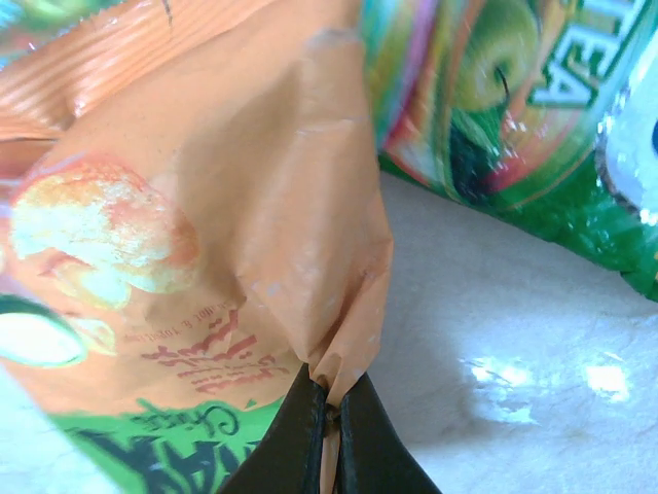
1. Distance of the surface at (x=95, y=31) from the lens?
128 mm
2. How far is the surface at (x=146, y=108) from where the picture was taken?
99 mm
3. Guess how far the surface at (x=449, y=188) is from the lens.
104 mm
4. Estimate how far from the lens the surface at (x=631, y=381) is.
115 mm
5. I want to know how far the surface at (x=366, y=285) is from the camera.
100 mm
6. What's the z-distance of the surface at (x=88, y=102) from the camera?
129 mm
